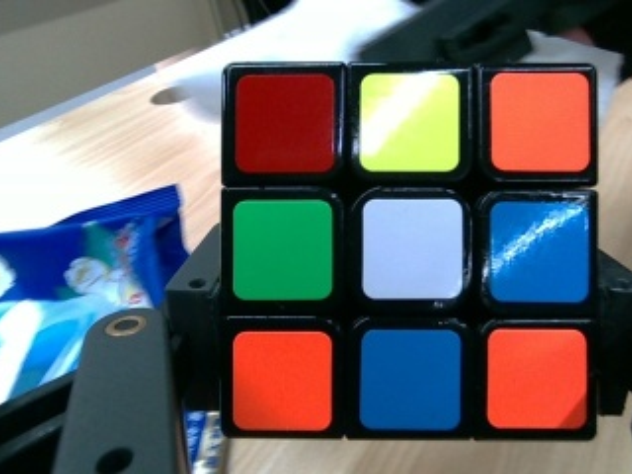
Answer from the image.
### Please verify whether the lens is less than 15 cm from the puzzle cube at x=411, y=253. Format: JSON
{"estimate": true}

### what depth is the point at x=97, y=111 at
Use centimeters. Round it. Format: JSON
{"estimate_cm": 44}

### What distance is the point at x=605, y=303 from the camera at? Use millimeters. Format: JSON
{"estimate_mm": 71}

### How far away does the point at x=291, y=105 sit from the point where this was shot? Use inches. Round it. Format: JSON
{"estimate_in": 3}

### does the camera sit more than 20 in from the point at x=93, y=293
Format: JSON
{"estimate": false}

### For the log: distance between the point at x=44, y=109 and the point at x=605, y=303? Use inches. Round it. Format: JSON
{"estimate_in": 69}

